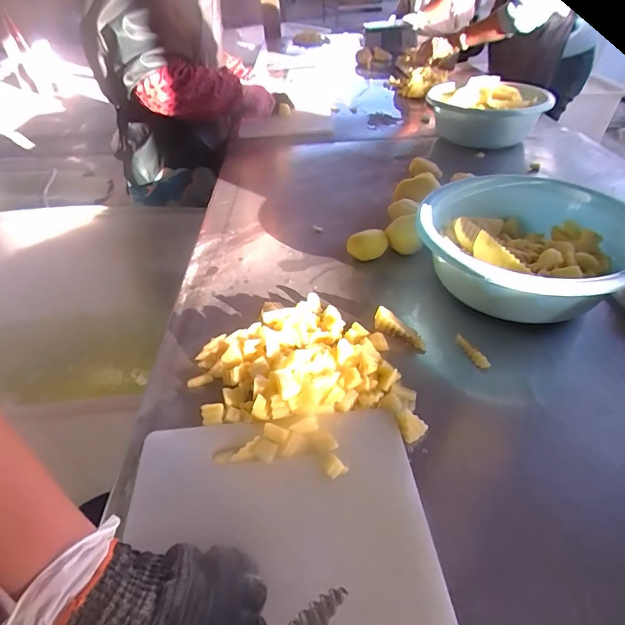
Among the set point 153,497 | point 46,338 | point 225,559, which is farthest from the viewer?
point 46,338

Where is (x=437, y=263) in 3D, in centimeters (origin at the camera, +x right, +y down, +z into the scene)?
(16.3, -6.4, 54.3)

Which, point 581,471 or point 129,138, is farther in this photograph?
point 129,138

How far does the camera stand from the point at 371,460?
0.393 metres

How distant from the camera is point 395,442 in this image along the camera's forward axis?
40.6 centimetres

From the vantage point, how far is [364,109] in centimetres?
121.1

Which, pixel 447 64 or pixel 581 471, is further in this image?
pixel 447 64

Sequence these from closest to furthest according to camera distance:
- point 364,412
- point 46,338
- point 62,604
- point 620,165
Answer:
point 62,604, point 364,412, point 620,165, point 46,338

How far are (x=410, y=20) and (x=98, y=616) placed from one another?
2.358 meters

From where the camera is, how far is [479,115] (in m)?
0.869

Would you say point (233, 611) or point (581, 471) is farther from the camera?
point (581, 471)

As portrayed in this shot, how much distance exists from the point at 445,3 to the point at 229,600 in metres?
2.126

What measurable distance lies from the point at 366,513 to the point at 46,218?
3.934 feet

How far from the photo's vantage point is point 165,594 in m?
0.250

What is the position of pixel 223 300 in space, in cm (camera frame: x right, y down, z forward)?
(-12.6, -1.8, 58.7)

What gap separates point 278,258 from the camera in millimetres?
662

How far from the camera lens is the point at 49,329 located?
3.922 ft

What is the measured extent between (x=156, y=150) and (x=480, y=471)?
3.427 ft

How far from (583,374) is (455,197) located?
0.309 meters

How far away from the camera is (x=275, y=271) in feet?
2.078

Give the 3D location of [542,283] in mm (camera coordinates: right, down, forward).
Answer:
(241, -31, 435)

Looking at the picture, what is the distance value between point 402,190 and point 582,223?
282 millimetres

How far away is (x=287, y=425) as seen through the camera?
41.5cm
